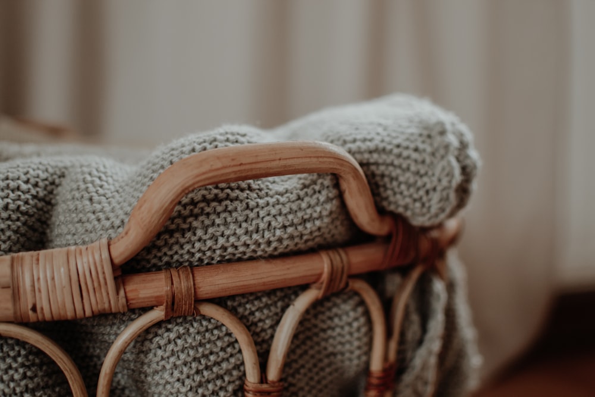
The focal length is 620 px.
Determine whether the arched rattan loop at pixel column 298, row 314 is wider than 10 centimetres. No
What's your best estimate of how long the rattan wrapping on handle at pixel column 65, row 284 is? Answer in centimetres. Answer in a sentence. The physical length of the rattan wrapping on handle at pixel column 65, row 284 comes to roughly 5.2 centimetres.
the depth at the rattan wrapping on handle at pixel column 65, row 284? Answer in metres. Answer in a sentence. The camera is separated from the rattan wrapping on handle at pixel column 65, row 284 by 0.301 metres.
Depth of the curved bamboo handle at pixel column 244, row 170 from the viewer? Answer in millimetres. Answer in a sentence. Relative to the camera, the curved bamboo handle at pixel column 244, row 170 sits at a depth of 306 millimetres.
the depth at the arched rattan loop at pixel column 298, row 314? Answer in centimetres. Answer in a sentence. The arched rattan loop at pixel column 298, row 314 is at a depth of 34.8 centimetres.
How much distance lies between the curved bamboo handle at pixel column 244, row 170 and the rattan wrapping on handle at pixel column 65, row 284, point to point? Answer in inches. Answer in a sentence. Taking depth into account, the curved bamboo handle at pixel column 244, row 170 and the rattan wrapping on handle at pixel column 65, row 284 are 4.0 inches apart.
